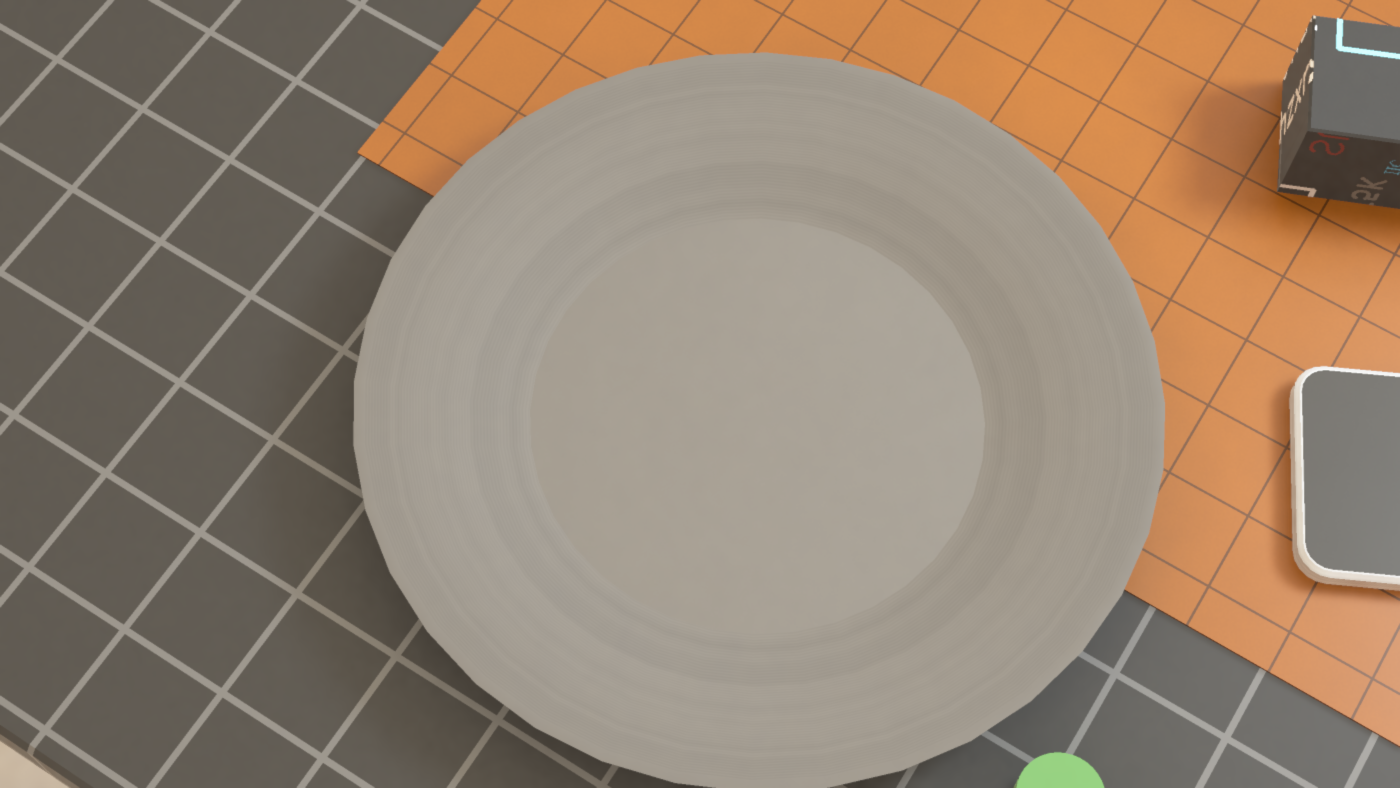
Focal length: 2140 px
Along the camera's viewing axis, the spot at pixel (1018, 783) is 22.9 inches out.
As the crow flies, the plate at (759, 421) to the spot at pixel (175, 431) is 7.0 inches.
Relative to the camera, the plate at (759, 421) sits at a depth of 25.5 inches.
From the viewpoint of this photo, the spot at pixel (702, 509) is 25.0 inches away.
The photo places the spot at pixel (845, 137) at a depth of 26.7 inches.
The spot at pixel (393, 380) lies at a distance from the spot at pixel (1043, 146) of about 8.8 inches.
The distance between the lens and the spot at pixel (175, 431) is 25.6 inches.
